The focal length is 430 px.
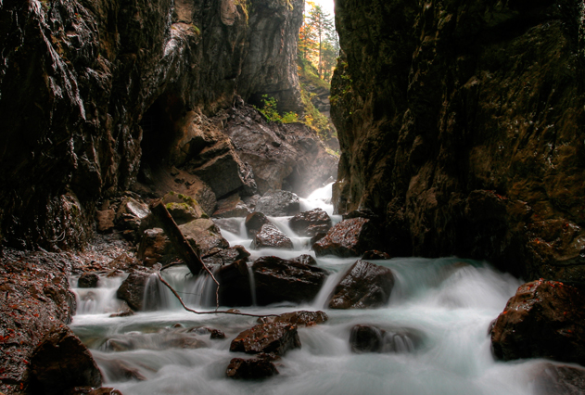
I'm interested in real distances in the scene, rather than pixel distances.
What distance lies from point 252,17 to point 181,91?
669 centimetres

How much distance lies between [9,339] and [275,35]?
2126 centimetres

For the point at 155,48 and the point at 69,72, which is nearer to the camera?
the point at 69,72

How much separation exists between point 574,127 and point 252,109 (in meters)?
18.8

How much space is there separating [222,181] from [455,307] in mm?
13278

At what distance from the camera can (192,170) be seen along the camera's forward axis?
58.1 feet

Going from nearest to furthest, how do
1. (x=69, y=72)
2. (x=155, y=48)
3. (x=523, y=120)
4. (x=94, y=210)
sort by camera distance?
1. (x=523, y=120)
2. (x=69, y=72)
3. (x=94, y=210)
4. (x=155, y=48)

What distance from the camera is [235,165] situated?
18422 mm

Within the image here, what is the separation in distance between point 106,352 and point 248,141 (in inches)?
670

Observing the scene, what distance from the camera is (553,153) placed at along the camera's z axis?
5.39m

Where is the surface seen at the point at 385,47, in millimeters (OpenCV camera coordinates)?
(2102, -3381, 9781)

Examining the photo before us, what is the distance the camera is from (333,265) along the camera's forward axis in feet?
30.6

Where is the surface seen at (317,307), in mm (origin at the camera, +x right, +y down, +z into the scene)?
(418, 1817, 7137)

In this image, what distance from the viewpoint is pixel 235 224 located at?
626 inches

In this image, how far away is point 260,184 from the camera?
21.1m

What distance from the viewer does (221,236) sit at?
1156 centimetres

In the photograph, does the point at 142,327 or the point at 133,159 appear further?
the point at 133,159

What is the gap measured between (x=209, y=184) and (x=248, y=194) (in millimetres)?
2101

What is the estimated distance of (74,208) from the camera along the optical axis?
354 inches

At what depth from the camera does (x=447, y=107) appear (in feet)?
25.1

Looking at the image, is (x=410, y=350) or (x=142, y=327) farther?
(x=142, y=327)

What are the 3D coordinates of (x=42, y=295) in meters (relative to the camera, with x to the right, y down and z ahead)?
(-3.07, 1.21, 5.42)

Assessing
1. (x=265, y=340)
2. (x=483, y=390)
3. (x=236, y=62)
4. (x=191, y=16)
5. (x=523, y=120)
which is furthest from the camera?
(x=236, y=62)
